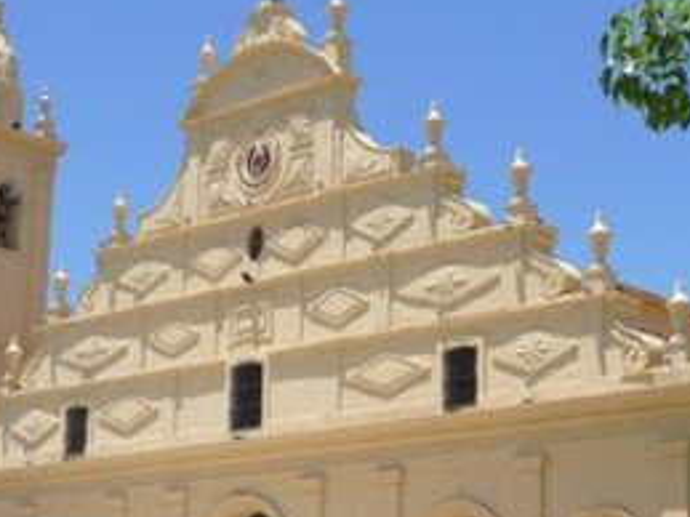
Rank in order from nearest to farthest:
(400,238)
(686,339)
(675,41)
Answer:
(675,41)
(686,339)
(400,238)

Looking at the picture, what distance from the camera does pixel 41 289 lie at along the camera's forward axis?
143 feet

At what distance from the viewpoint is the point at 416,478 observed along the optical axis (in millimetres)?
30959

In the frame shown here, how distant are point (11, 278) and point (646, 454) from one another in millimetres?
20960

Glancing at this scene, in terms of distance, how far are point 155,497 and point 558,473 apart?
10.9 meters

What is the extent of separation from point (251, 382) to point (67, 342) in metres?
6.58

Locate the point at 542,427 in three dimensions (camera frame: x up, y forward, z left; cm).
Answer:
(-311, 2908, -363)

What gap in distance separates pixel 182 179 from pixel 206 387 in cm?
510

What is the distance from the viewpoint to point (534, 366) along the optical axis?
2953cm

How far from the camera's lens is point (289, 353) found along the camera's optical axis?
34047 mm

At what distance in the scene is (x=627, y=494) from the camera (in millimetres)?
27645

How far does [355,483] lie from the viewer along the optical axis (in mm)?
31961

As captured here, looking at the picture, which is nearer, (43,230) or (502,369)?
(502,369)

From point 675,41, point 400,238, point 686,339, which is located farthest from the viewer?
point 400,238

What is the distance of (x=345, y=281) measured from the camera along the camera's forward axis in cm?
3342

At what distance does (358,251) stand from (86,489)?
30.7ft

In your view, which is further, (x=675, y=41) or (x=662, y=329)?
(x=662, y=329)

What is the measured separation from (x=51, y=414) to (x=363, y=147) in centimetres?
1109

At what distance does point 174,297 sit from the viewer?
36900mm

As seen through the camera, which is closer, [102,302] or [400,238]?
[400,238]

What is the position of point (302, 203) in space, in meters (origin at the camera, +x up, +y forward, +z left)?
(1.17, 34.53, 0.91)

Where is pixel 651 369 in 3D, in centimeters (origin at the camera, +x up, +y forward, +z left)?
(-194, 2769, -538)

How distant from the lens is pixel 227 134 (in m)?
36.7
